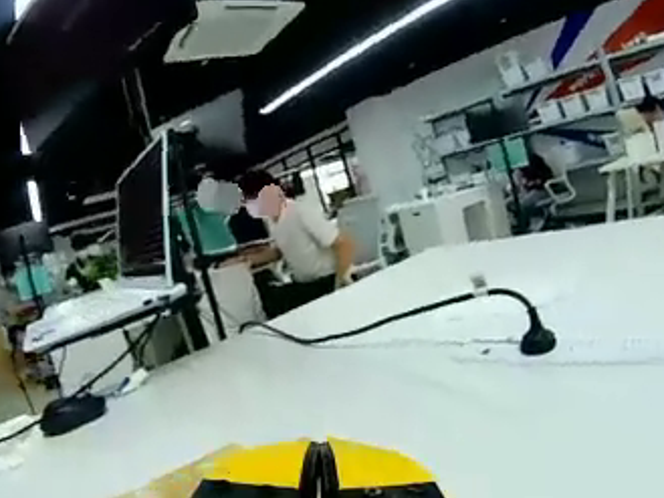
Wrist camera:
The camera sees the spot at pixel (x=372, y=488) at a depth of 7.8 centimeters.
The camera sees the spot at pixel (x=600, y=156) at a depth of 400.8 centimeters.
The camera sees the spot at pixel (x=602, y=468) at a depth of 18.0 centimeters.
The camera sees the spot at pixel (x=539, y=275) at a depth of 58.8 centimeters.
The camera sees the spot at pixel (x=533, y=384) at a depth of 30.2 centimeters.
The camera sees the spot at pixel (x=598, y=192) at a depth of 405.5 centimeters.
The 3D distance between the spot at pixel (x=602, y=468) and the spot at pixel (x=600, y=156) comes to 491.4 centimeters.
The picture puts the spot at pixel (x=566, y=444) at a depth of 21.6 centimeters.
